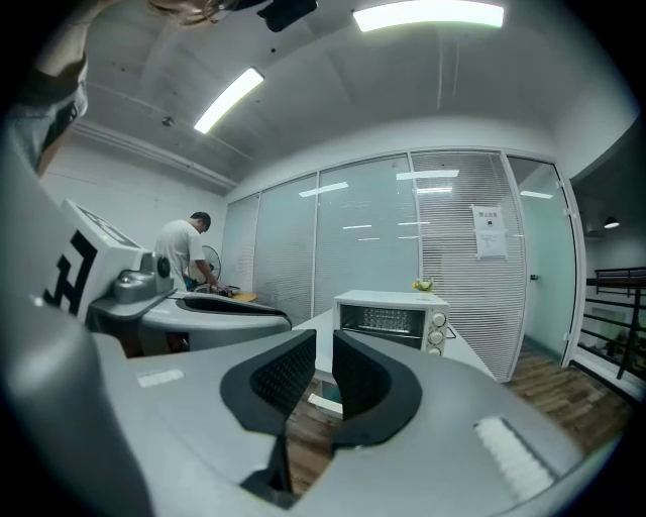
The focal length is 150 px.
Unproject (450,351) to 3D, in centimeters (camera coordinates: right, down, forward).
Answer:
(56.4, 42.9, 50.3)

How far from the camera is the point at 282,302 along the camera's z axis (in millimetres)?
1902

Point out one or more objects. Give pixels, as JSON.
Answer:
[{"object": "person", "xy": [182, 247]}]

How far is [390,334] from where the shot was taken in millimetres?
657

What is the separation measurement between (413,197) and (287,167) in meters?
1.787

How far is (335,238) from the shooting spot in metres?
1.623

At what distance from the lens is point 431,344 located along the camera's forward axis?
0.417 meters

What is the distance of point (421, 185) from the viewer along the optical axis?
1.243 m

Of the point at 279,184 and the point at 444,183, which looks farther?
the point at 279,184

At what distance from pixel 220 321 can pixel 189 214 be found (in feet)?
10.969

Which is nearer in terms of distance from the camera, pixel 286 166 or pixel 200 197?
pixel 286 166

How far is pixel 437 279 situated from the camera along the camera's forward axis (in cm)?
113.9

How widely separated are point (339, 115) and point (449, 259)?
228.3cm

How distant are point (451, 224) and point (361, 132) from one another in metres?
1.482

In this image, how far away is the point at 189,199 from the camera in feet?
7.234

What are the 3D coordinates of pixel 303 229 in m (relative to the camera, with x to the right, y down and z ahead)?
(-0.266, -0.326, 1.832)

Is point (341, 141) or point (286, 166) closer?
point (341, 141)

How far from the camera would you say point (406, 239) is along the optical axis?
4.237 ft
